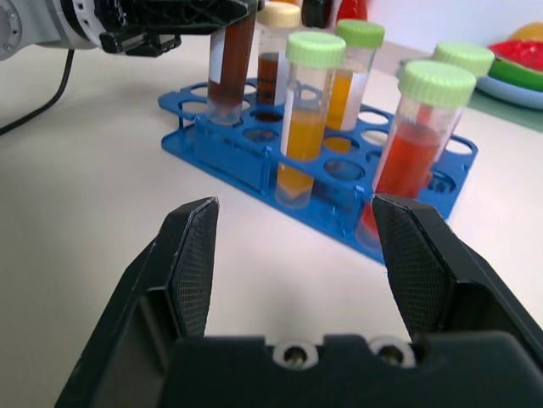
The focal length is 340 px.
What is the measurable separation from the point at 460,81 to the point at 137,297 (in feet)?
0.528

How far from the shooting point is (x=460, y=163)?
23.8cm

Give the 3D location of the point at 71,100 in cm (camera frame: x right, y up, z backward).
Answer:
(-20.4, 10.6, -34.5)

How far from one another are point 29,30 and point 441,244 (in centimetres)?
29.5

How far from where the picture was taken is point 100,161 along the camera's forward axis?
0.271 meters

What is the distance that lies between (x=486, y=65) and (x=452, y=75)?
0.185 feet

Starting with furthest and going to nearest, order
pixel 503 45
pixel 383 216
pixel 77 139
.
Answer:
pixel 503 45 → pixel 77 139 → pixel 383 216

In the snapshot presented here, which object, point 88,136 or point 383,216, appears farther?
point 88,136

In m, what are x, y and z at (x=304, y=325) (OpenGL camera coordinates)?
(0.019, -0.064, -0.174)

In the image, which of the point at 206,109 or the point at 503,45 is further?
the point at 503,45

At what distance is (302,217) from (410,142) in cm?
8.9

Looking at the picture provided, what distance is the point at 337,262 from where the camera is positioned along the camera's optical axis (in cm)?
21.1

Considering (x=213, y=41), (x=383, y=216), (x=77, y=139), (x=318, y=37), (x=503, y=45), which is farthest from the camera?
(x=503, y=45)

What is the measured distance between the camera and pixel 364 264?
212 millimetres

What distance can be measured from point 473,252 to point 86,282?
18.6cm

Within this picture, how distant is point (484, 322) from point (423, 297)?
0.013m

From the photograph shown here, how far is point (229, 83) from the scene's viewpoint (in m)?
0.245

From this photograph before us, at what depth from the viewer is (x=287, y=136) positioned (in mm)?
219

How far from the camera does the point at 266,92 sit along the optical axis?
28.8 cm

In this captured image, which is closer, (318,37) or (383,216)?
(383,216)

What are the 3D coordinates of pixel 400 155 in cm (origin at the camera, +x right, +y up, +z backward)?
(7.2, 2.6, -18.1)

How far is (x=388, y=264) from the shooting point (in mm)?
96

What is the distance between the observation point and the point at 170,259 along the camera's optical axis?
68 mm
